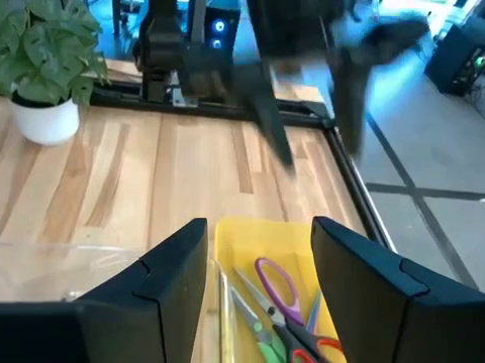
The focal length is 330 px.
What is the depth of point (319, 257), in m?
0.098
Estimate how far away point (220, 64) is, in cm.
22.7
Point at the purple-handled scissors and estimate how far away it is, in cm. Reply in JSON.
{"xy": [290, 311], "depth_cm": 41.7}
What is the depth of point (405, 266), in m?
0.071
